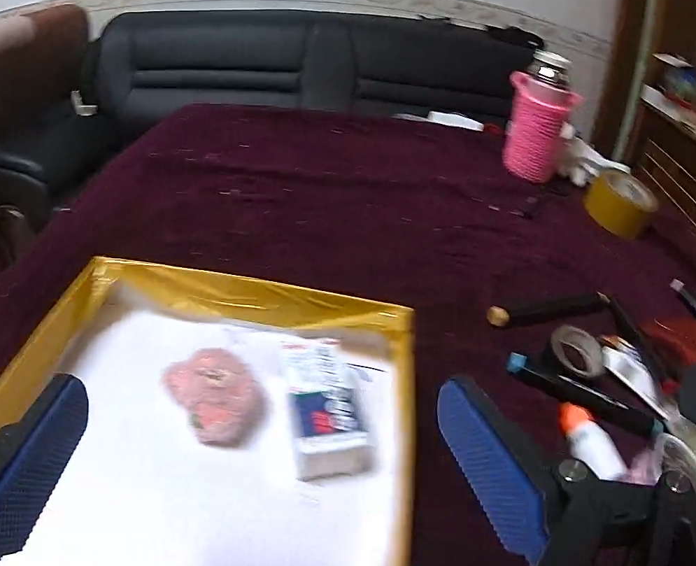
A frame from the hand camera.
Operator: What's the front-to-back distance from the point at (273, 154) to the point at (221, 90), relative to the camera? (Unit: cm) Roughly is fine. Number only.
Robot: 81
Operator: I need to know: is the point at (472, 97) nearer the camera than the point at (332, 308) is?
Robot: no
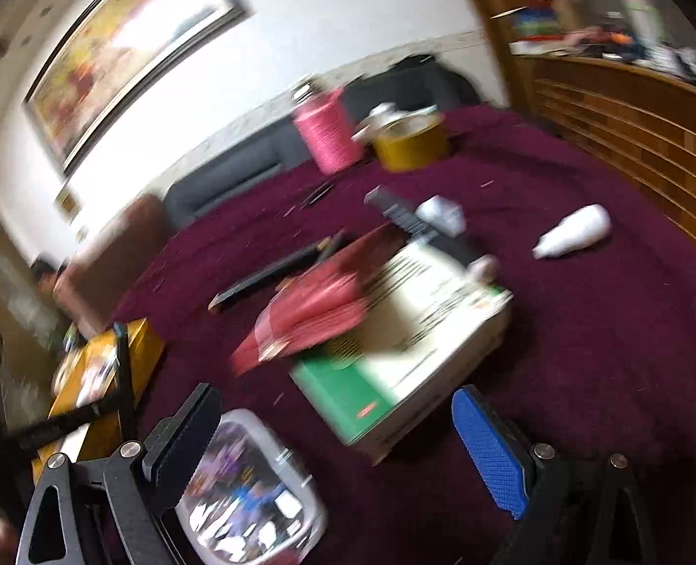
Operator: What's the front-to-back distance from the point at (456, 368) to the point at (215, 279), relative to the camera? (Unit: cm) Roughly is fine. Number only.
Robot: 27
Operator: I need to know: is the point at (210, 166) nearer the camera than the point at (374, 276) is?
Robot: no
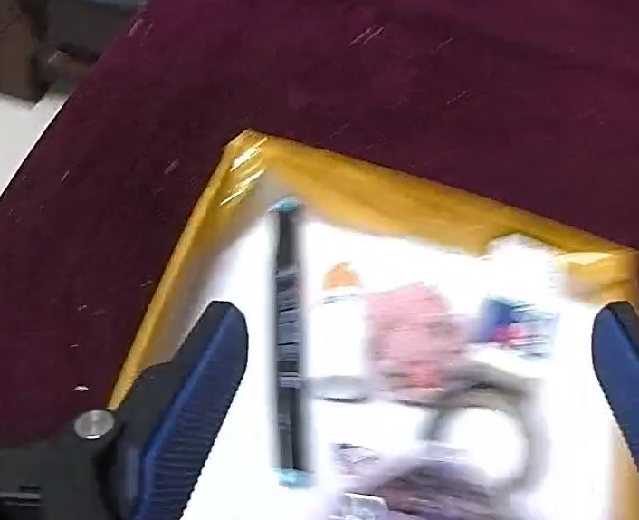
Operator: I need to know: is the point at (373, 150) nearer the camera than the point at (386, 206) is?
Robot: no
